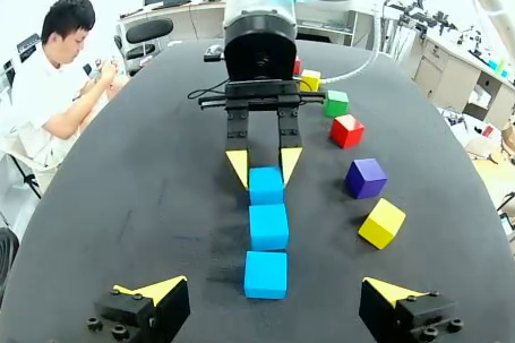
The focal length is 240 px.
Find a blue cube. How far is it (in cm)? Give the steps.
Position in the image: (266, 268)
Opposite edges: (244, 274), (285, 276)
Size in the image = sqrt((285 - 244)**2 + (276 - 274)**2) = 41 px
True size ~ 3.0 cm
Distance from the camera = focal length * true size / size in the image = 240 * 3.0 / 41 = 17.6 cm
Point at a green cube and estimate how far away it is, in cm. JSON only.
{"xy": [336, 99], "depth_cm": 32.4}
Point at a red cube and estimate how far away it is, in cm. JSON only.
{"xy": [346, 131], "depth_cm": 28.0}
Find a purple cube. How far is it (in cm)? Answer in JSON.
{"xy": [367, 178], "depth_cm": 22.9}
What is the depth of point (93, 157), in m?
0.276
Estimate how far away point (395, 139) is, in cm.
32.2
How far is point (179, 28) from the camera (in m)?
2.139
